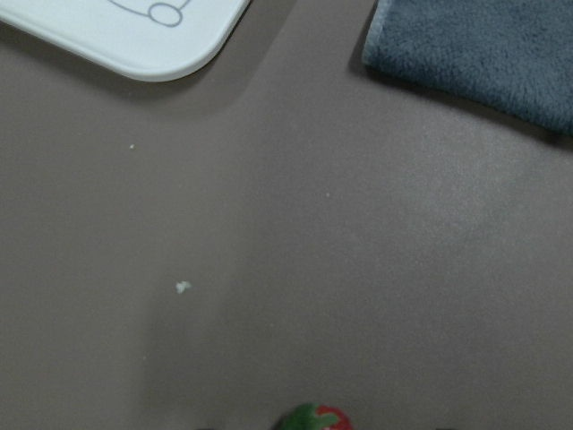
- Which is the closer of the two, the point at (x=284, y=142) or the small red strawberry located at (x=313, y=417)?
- the small red strawberry located at (x=313, y=417)
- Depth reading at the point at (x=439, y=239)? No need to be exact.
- roughly 18 centimetres
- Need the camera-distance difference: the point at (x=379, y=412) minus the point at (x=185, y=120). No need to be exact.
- roughly -4 centimetres
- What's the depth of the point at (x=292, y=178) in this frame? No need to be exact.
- roughly 19 centimetres
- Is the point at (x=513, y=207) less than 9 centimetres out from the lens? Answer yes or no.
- no
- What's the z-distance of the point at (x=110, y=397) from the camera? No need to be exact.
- roughly 16 centimetres
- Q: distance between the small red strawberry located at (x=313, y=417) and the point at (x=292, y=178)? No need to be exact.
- roughly 10 centimetres
